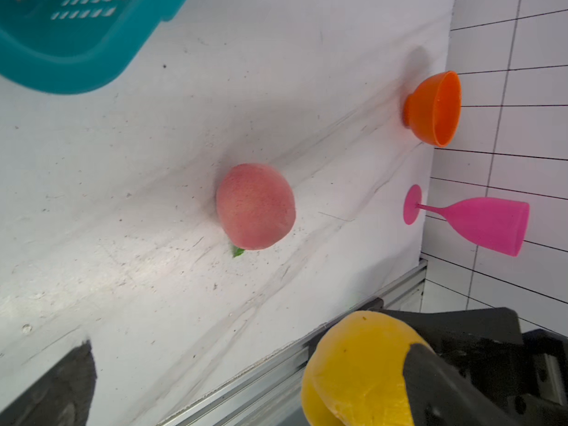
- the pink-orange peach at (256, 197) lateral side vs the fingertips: right
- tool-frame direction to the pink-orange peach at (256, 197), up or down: down
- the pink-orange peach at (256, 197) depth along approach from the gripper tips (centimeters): 16.8
